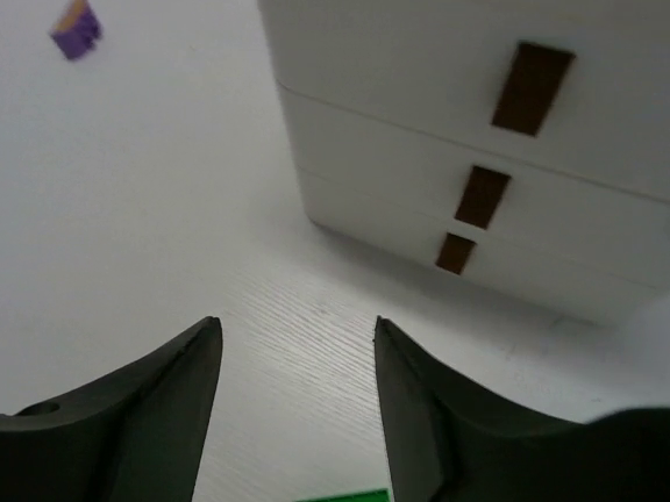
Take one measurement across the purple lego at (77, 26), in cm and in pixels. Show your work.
Physical size ≈ 5.1 cm
Opposite edges: (56, 43), (93, 15)
Size in the image = √((93 − 56)² + (43 − 15)²) = 46 px
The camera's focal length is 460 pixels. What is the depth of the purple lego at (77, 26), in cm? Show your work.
Distance = focal length × physical size ÷ size in the image = 460 × 5.1 ÷ 46 = 51.0 cm
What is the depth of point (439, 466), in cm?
6.7
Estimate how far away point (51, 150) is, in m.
0.448
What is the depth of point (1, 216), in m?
0.424
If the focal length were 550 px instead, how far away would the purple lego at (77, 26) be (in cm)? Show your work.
Distance = focal length × physical size ÷ size in the image = 550 × 5.1 ÷ 46 = 61.0 cm
